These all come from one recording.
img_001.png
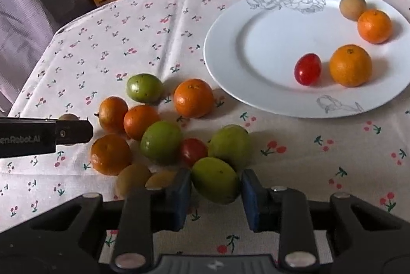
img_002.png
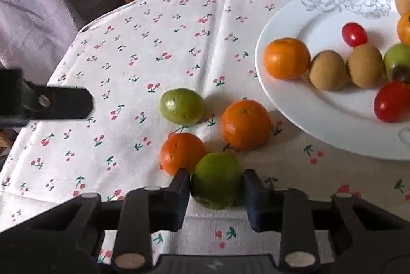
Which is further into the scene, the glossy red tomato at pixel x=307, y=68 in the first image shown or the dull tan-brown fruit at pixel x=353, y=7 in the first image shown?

The dull tan-brown fruit, I'd say.

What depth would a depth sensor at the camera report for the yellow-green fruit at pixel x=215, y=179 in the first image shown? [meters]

Depth: 0.137 meters.

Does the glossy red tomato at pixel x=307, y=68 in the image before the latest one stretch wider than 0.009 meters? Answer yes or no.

yes

